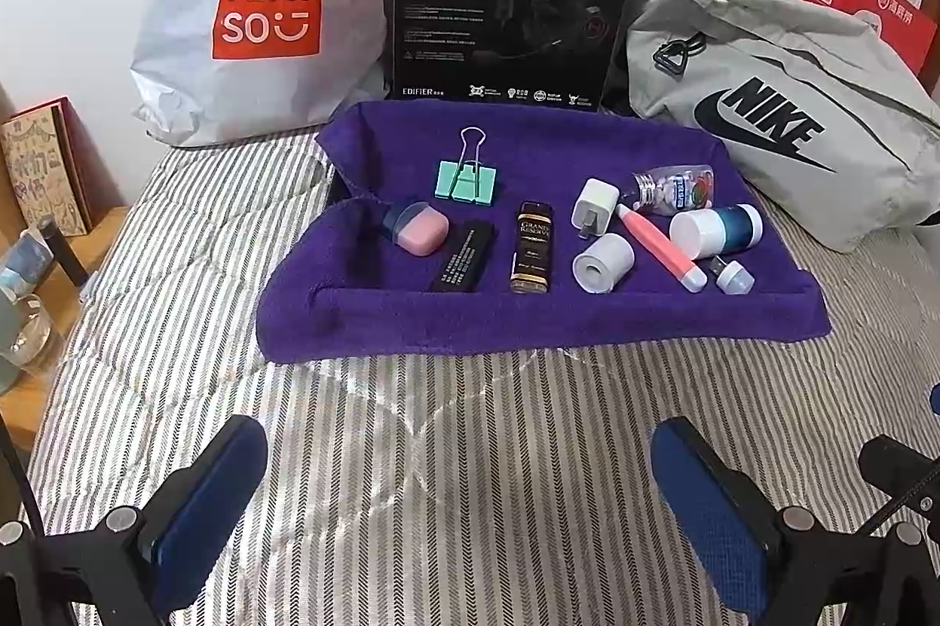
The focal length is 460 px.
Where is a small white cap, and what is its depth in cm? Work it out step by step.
Pixel: (604, 262)
Endpoints: (588, 247), (620, 279)
Span in pixels = √((620 - 588)² + (279 - 247)²) = 45 px
Physical span ≈ 2.8 cm
Depth = focal length × physical span / span in pixels = 460 × 2.8 / 45 = 28.6 cm
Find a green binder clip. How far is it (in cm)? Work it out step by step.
Pixel: (467, 179)
Endpoints: (443, 160), (493, 168)
Span in pixels = √((493 - 443)² + (168 - 160)²) = 51 px
Physical span ≈ 3.7 cm
Depth = focal length × physical span / span in pixels = 460 × 3.7 / 51 = 33.4 cm
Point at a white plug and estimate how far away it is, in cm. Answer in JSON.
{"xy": [593, 206], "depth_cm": 30.7}
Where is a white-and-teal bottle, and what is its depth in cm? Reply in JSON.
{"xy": [720, 228], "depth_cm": 29.2}
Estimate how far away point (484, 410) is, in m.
0.239
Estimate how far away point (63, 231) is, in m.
0.524
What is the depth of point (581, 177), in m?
0.366
